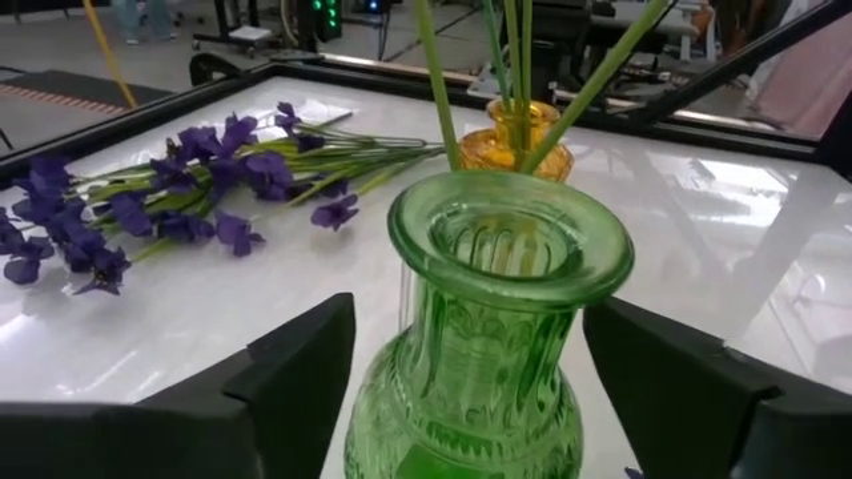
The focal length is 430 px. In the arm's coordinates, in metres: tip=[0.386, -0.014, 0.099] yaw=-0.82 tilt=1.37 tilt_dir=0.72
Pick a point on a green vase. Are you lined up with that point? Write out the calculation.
Green vase: at (501, 312)
Spot straight below the gripper: below the picture
Offset right in the picture: about 0.000 m
Offset up in the picture: about -0.026 m (as if seen from straight overhead; perspective puts the point's pixel above the landing spot)
Picture right, in the arm's axes = (cos(yaw), sin(yaw)) = (cos(-0.82), sin(-0.82)) = (0.682, -0.731)
Picture up, in the arm's axes = (-sin(yaw), cos(yaw)) = (0.731, 0.682)
Move = offset right * picture right + offset up * picture up = 0.000 * (0.682, -0.731) + (-0.026) * (0.731, 0.682) = (-0.019, -0.018) m
Goal = tip + move = (0.386, -0.014) + (-0.019, -0.018) = (0.367, -0.032) m
Length of the move = sqrt((-0.019)^2 + (-0.018)^2) = 0.026 m
Lined up (within 0.02 m)? 0.026 >= 0.02, so no
